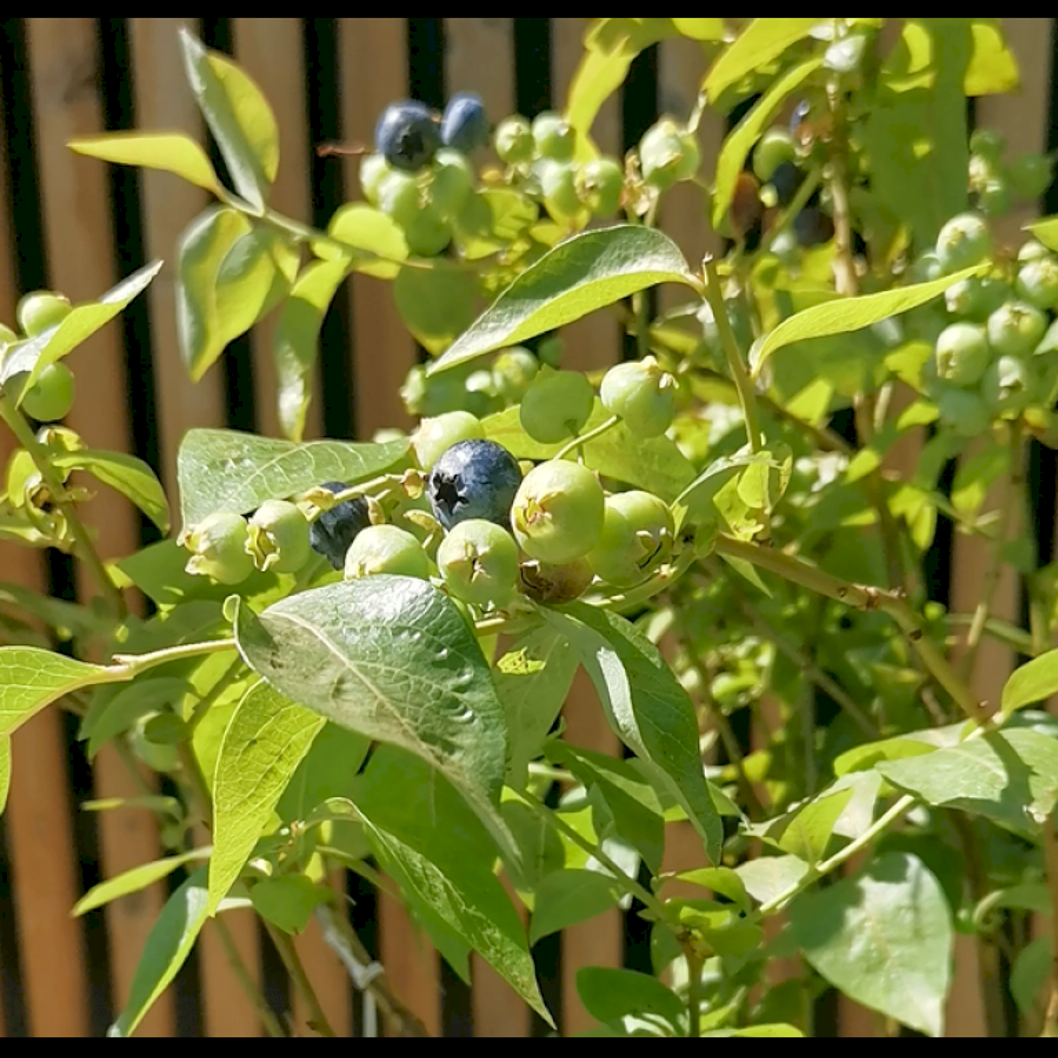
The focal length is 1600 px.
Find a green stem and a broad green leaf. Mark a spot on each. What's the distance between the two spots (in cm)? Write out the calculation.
Green stem: pixel (734, 357), depth ≈ 23.0 cm
Broad green leaf: pixel (389, 676), depth ≈ 18.5 cm
Difference in the image plane ≈ 6.2 cm
Depth difference = 23.0 − 18.5 = 4.5 cm
Distance = √(difference in the image plane² + depth difference²) = √(6.2² + 4.5²) = 7.7 cm
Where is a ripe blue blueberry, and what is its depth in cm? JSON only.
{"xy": [475, 484], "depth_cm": 22.0}
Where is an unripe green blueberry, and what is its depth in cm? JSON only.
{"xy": [559, 513], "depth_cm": 20.4}
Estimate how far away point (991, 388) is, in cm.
28.3
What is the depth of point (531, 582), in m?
0.215
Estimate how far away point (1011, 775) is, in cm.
25.4
